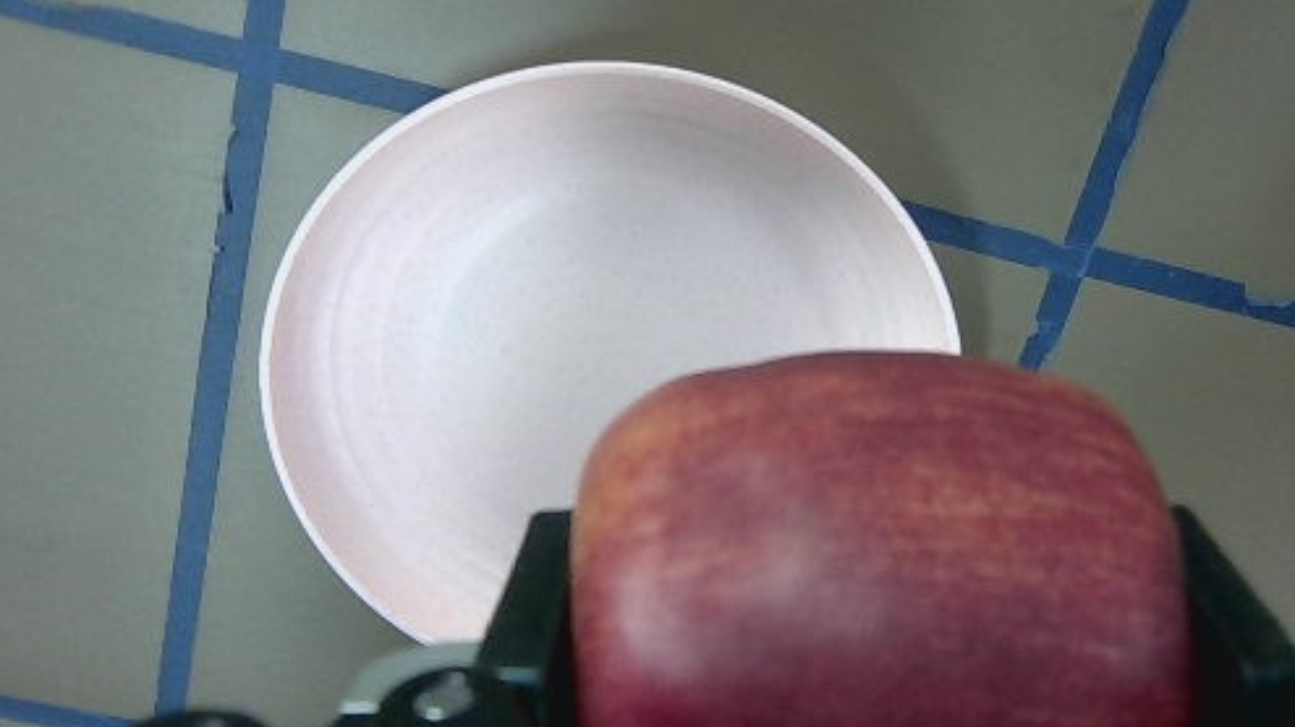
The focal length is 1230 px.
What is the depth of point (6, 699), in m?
0.404
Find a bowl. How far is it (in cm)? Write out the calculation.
Pixel: (561, 239)
Edges: (277, 473), (835, 141)
Apparent size = sqrt((835 - 277)^2 + (473 - 141)^2) = 649 px
Physical size: about 18.3 cm
Depth = focal length * physical size / apparent size = 1230 * 18.3 / 649 = 34.7 cm
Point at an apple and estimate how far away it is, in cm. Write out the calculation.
Pixel: (882, 602)
Edges: (574, 628), (1186, 628)
Apparent size = 1186 - 574 = 612 px
Physical size: about 6.3 cm
Depth = focal length * physical size / apparent size = 1230 * 6.3 / 612 = 12.7 cm
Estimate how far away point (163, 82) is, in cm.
33.7
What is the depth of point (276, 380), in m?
0.340
